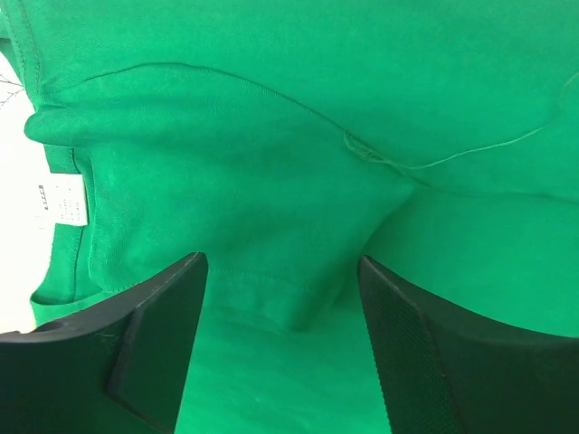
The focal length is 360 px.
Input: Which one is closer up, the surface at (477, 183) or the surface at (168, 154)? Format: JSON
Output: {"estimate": "surface at (477, 183)"}
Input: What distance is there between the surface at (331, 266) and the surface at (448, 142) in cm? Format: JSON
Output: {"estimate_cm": 7.1}
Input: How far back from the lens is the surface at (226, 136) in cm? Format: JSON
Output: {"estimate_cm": 16.5}
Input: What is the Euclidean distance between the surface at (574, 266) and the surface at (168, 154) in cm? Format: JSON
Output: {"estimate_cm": 18.5}
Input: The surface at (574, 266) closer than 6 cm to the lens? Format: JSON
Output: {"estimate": false}
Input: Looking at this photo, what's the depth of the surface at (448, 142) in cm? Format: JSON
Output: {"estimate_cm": 13.5}
